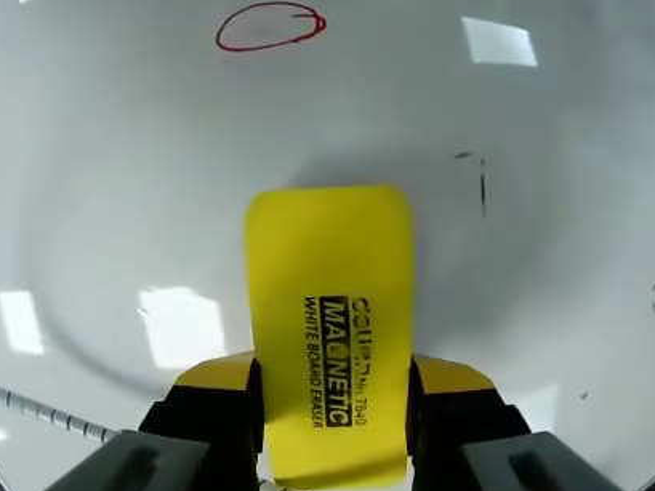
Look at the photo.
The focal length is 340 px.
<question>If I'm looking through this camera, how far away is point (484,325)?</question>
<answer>13.9 centimetres.</answer>
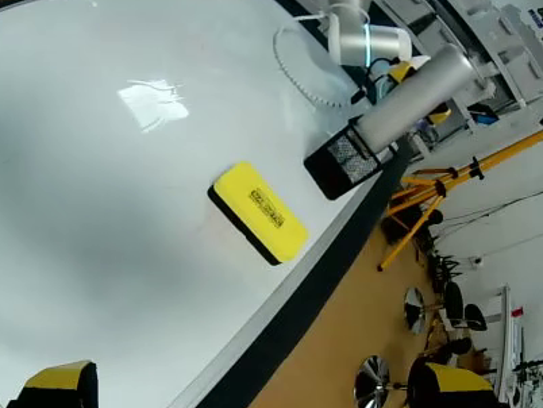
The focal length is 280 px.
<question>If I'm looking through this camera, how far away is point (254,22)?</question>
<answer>53.5 centimetres.</answer>
